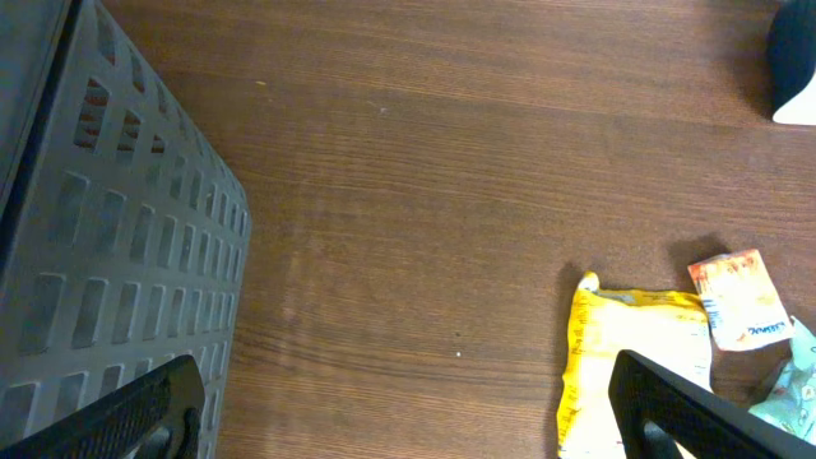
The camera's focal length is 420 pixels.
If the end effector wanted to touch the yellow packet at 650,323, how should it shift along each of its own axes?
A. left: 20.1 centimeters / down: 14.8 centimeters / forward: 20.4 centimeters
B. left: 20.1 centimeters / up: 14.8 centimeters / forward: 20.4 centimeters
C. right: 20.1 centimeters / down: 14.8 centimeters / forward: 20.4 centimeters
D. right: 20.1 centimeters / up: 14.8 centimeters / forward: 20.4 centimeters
C. right: 20.1 centimeters / down: 14.8 centimeters / forward: 20.4 centimeters
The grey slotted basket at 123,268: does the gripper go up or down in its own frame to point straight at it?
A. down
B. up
A. down
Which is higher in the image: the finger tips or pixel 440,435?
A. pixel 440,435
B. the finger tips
B. the finger tips
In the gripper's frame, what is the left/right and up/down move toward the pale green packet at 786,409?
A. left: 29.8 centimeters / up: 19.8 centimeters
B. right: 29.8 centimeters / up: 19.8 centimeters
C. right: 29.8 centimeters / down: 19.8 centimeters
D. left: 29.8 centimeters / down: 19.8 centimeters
C. right: 29.8 centimeters / down: 19.8 centimeters
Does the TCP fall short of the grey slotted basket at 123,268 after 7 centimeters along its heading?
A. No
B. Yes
B. Yes
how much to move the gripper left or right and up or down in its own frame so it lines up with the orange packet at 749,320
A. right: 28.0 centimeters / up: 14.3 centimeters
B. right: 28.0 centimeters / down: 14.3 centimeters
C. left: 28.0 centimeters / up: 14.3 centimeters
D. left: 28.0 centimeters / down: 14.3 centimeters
B. right: 28.0 centimeters / down: 14.3 centimeters
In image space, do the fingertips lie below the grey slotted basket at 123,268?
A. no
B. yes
B. yes
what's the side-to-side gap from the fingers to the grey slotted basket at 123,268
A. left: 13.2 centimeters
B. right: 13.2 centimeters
A. left: 13.2 centimeters
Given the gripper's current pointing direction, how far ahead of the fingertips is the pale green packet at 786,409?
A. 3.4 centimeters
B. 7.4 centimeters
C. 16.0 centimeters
C. 16.0 centimeters
